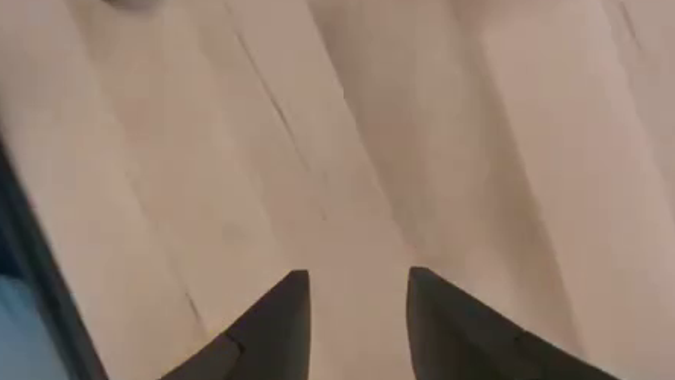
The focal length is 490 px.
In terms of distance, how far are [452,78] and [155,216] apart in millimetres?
133

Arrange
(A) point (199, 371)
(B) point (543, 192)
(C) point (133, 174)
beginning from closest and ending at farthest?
(A) point (199, 371)
(B) point (543, 192)
(C) point (133, 174)

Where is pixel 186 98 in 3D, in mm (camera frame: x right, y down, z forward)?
(-61, -37, 198)

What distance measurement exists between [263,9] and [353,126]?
56 millimetres

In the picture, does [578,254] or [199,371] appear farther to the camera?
[578,254]

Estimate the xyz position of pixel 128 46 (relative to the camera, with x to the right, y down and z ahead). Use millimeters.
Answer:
(-86, -59, 199)

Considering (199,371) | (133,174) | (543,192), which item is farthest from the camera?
(133,174)

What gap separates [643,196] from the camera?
17.8 cm

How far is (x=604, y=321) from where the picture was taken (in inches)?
7.33

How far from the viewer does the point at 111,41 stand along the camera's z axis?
0.199 m

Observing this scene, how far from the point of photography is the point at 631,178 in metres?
0.177

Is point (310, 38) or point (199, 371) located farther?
point (310, 38)

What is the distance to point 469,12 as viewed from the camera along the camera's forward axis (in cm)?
17.7

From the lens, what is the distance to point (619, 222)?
18.0 cm

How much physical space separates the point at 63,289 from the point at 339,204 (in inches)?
5.40

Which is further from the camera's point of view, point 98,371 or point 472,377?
point 98,371

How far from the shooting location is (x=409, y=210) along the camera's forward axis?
0.191 m

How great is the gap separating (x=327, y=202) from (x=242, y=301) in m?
0.058

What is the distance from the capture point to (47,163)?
21.3 cm

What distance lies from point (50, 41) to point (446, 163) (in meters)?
0.171

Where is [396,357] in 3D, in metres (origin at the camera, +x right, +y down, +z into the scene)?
(0.024, 0.069, 0.201)

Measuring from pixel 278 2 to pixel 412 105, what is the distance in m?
0.064

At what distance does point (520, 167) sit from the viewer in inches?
7.18
